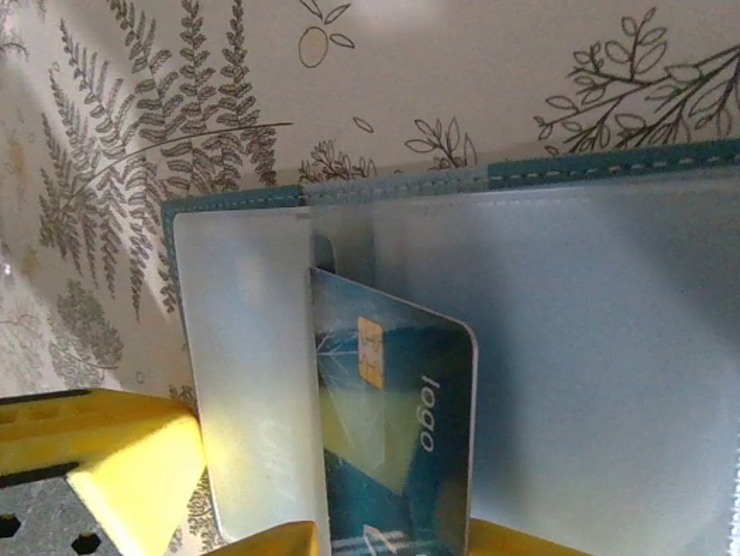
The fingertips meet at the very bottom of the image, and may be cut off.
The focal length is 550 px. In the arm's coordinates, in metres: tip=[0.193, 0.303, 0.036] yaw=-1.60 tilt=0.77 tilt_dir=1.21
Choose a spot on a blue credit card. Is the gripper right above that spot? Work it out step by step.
Blue credit card: at (395, 425)
Where the gripper would land: (391, 543)
Error right in the image ≈ 0.001 m
Error up in the image ≈ 0.022 m
Image right, in the arm's axes = (cos(yaw), sin(yaw)) = (cos(-1.60), sin(-1.60)) = (-0.029, -1.000)
Image up, in the arm's axes = (-sin(yaw), cos(yaw)) = (1.000, -0.029)
Move = error right × image right + error up × image up = 0.001 × (-0.029, -1.000) + 0.022 × (1.000, -0.029) = (0.022, -0.002) m
New position = tip + move = (0.193, 0.303) + (0.022, -0.002) = (0.215, 0.301) m
Distance to move = √(0.022² + (-0.002)²) = 0.022 m
Lined up (within 0.02 m)? 0.022 ≥ 0.02, so no
